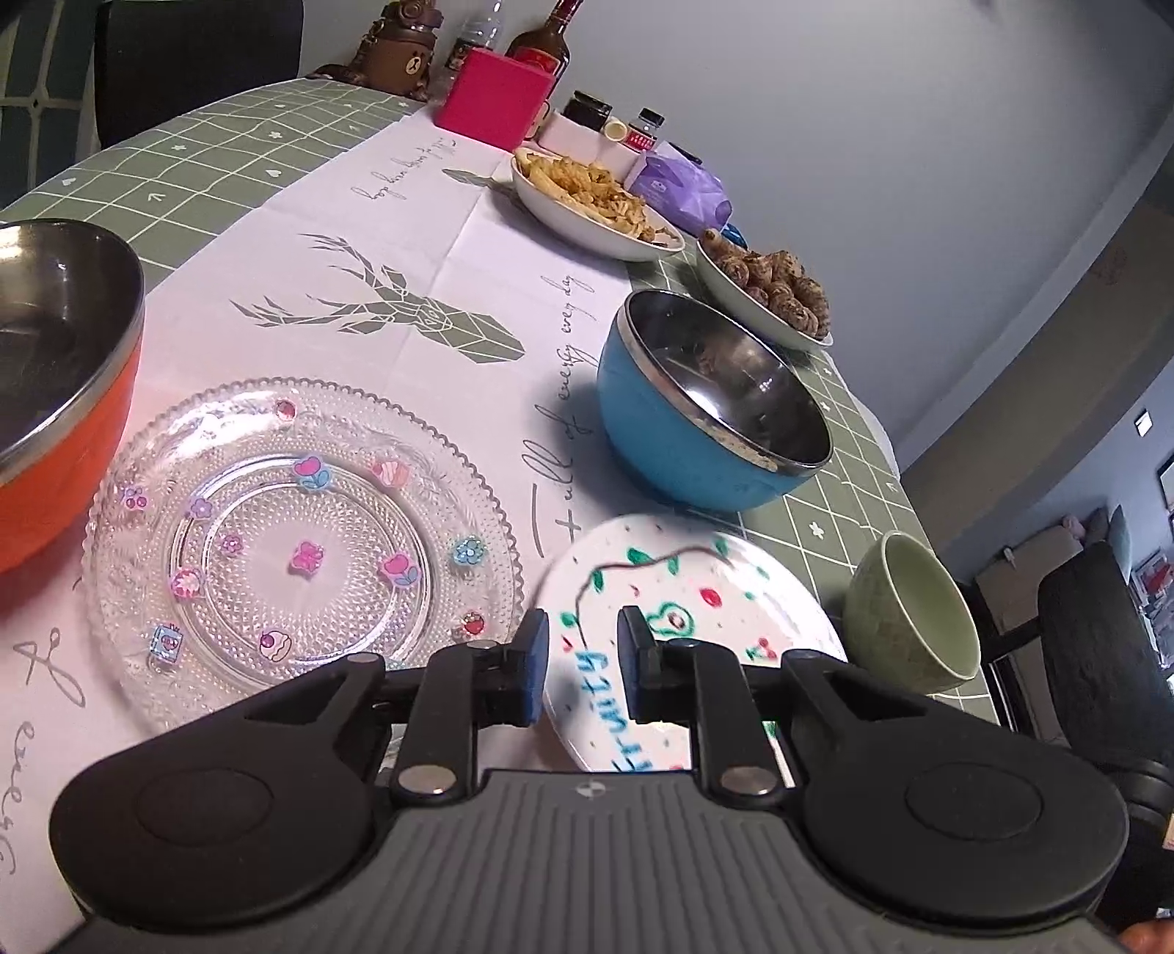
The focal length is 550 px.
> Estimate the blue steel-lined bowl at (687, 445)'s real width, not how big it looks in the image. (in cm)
11.0 cm
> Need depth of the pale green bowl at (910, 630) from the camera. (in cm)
22.5 cm
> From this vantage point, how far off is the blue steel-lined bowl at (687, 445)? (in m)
0.226 m
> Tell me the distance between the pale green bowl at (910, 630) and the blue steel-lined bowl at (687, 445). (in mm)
143 mm
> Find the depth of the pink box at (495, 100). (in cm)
55.6 cm
